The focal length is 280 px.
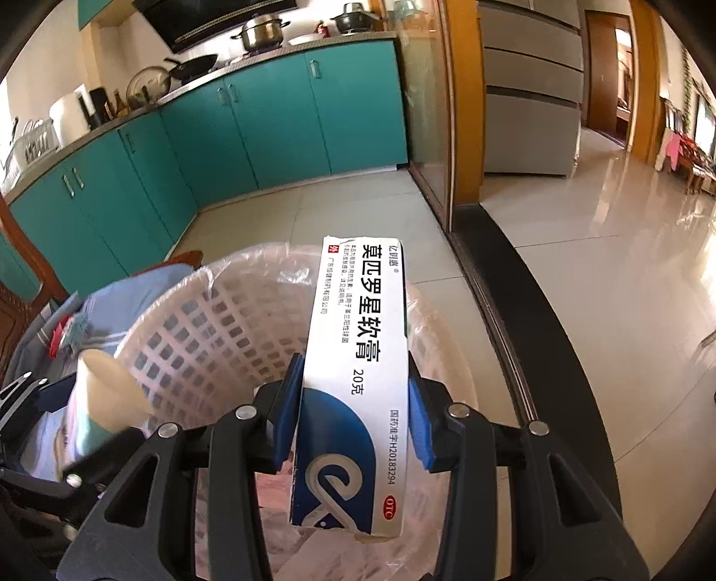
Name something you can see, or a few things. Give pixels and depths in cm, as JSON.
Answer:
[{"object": "white-and-blue medicine carton", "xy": [359, 358], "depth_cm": 10.9}]

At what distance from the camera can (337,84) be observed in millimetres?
1050

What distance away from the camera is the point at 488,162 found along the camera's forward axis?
1.20m

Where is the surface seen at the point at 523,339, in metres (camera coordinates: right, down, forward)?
(0.453, 0.131, 0.631)

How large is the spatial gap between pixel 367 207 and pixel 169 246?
101.7 centimetres

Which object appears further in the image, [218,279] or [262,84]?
[262,84]

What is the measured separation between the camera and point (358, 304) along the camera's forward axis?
12.2 cm

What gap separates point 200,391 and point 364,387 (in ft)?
0.75

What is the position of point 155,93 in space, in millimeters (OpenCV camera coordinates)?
(-1180, -1175, 991)

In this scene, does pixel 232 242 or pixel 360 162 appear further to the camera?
pixel 360 162

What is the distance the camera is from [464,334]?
0.70 meters

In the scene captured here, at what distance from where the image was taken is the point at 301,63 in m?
0.95

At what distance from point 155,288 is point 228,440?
317 millimetres

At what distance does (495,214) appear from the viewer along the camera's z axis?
103.9cm

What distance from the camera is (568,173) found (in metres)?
1.19

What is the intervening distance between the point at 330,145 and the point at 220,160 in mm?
616

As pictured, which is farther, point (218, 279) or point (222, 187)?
point (222, 187)

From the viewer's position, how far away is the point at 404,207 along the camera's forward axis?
1174 mm
